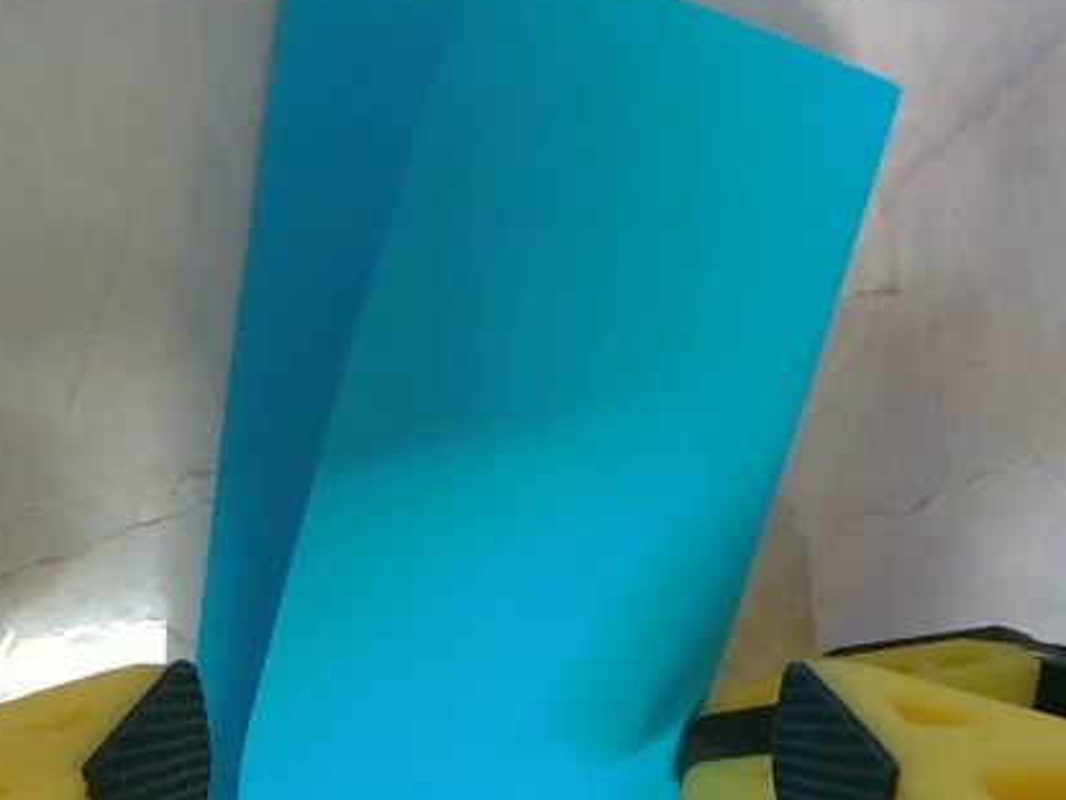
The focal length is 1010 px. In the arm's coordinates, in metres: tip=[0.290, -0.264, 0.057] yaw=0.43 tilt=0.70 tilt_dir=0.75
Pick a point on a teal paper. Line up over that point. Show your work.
Teal paper: pixel (606, 280)
Spot straight below the gripper: (293, 567)
Offset right in the image ≈ 0.046 m
Offset up in the image ≈ 0.030 m
Image right, in the arm's axes = (cos(yaw), sin(yaw)) = (cos(0.43), sin(0.43)) = (0.909, 0.417)
Image up, in the arm's axes = (-sin(yaw), cos(yaw)) = (-0.417, 0.909)
Move = offset right × image right + offset up × image up = 0.046 × (0.909, 0.417) + 0.030 × (-0.417, 0.909) = (0.029, 0.046) m
Goal = tip + move = (0.290, -0.264) + (0.029, 0.046) = (0.319, -0.218) m
Length of the move = √(0.029² + 0.046²) = 0.054 m
Lined up before the move (within 0.02 m)? 0.054 ≥ 0.02, so no
